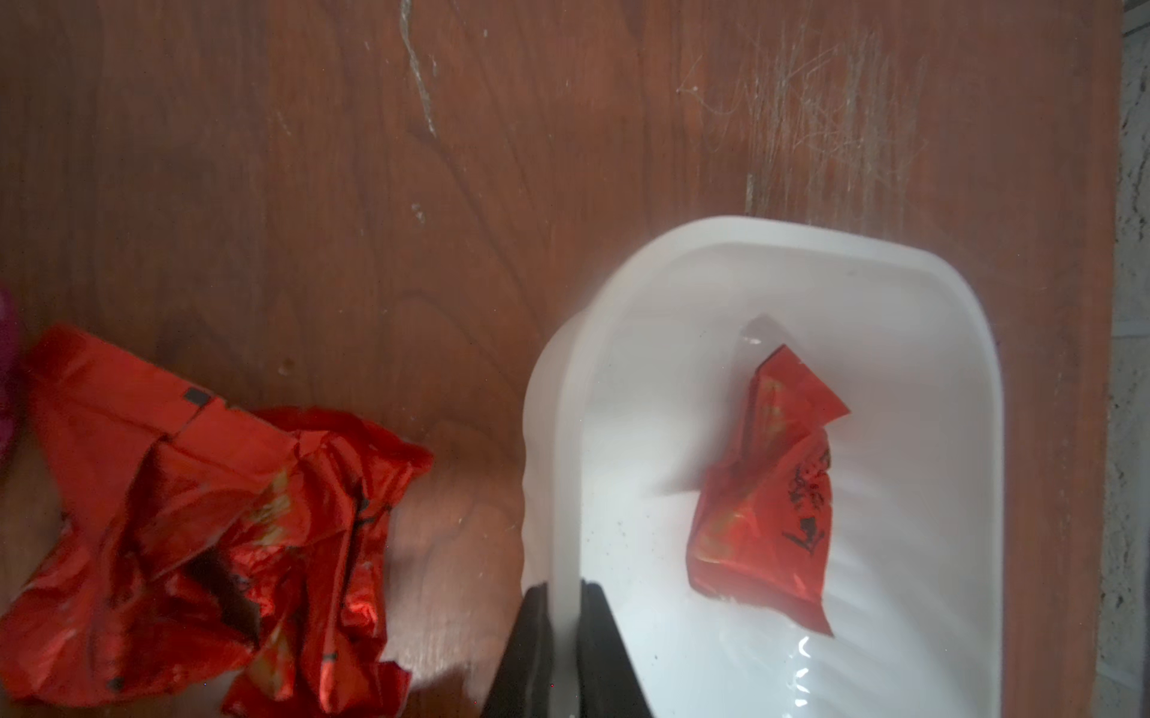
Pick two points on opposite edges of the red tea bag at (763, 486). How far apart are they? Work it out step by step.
Physical size ≈ 4.9 cm
Endpoints: (704, 482), (830, 492)
Size in pixels = √((830 - 704)² + (492 - 482)²) = 126 px
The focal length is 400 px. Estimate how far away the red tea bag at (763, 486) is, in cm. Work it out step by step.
Depth = focal length · physical size / size in pixels = 400 · 4.9 / 126 = 15.6 cm
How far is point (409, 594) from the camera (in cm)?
13.7
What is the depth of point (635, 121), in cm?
16.5
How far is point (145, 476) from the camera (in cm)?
8.6
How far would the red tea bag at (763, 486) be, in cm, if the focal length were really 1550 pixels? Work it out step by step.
Depth = focal length · physical size / size in pixels = 1550 · 4.9 / 126 = 60.3 cm
